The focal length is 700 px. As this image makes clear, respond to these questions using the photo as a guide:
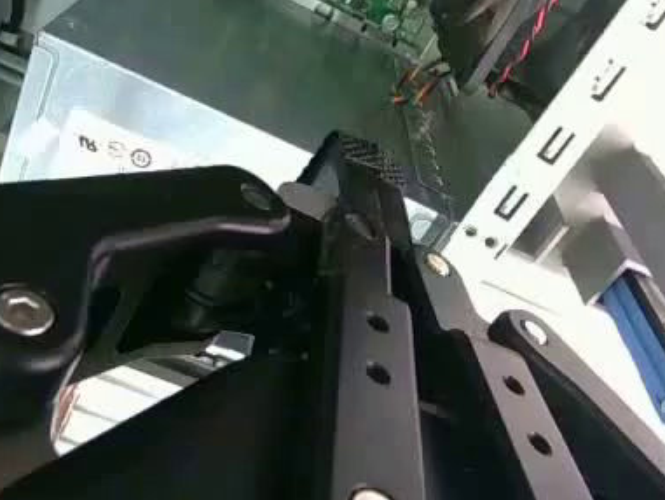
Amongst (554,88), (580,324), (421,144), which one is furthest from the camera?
(580,324)

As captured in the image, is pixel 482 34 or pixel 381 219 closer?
pixel 381 219

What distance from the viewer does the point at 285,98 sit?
0.788 feet

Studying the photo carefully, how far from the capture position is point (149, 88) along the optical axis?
205 millimetres

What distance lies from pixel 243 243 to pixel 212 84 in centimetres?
13.1

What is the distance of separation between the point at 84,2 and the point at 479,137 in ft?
0.490

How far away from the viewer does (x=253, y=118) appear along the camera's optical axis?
0.713 ft

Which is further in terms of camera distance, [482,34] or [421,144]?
[421,144]

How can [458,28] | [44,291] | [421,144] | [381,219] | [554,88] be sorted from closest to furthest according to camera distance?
[44,291]
[381,219]
[554,88]
[458,28]
[421,144]

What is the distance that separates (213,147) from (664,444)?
0.154 m

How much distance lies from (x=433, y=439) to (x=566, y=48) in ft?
0.461

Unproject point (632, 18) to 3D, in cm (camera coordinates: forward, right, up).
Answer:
(17.5, 7.6, 5.9)

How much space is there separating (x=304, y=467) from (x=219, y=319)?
41mm

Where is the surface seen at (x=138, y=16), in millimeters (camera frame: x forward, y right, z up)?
(234, -67, 81)

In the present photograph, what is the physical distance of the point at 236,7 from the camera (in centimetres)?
28.9

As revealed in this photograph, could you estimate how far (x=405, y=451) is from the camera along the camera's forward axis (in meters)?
0.074

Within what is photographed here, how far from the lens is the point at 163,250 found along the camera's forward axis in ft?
0.311

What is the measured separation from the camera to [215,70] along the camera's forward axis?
0.230 m

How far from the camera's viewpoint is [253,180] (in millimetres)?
116

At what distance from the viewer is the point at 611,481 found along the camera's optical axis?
101 mm

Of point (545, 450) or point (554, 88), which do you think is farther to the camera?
point (554, 88)

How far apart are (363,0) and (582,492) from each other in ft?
0.936

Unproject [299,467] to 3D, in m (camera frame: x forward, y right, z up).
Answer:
(0.073, -0.003, -0.022)
